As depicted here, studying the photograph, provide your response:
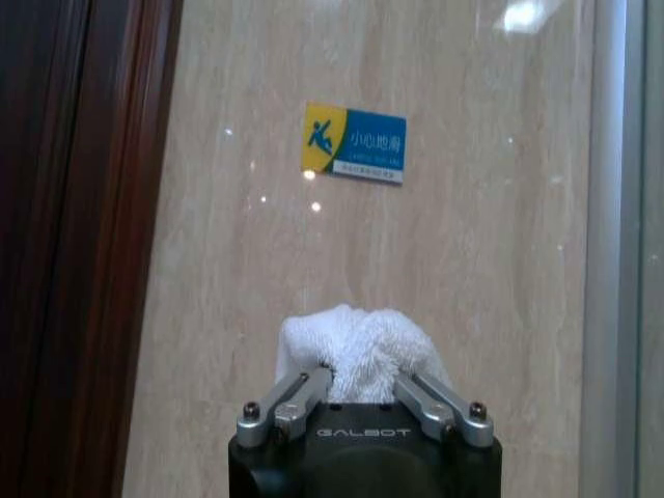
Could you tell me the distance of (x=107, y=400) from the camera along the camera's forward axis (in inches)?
14.09

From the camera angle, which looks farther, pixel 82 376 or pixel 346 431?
pixel 82 376

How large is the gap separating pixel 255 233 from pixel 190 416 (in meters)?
0.172

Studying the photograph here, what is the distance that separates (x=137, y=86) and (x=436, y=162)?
1.173 ft

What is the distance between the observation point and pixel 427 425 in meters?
0.131

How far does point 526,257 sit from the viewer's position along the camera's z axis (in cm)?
39.8

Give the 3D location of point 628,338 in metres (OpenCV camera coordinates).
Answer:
(0.319, 0.072, 0.362)

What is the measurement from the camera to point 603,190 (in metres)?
0.393

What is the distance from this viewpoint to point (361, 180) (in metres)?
0.405

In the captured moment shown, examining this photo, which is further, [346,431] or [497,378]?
[497,378]

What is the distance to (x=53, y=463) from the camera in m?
0.358

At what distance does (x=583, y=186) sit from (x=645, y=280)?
101 mm

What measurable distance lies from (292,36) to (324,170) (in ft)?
0.440

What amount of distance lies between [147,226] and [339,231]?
0.217 metres

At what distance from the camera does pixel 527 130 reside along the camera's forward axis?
1.352ft

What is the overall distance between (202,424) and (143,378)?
0.258ft

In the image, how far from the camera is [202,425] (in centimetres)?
37.7

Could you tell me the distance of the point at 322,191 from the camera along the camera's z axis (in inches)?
15.89

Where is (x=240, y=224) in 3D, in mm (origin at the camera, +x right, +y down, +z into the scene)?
(-112, -23, 399)

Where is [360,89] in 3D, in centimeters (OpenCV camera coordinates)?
(3.2, -14.9, 41.5)

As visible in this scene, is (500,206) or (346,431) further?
(500,206)
